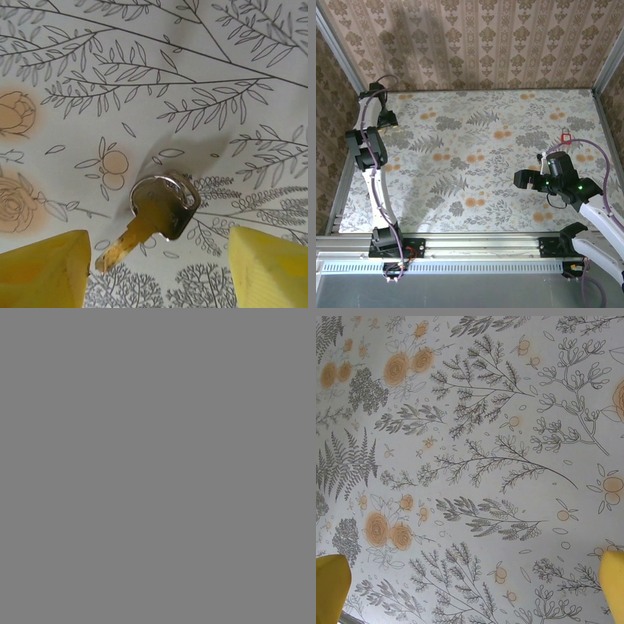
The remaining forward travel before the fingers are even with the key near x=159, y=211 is one centimetre.
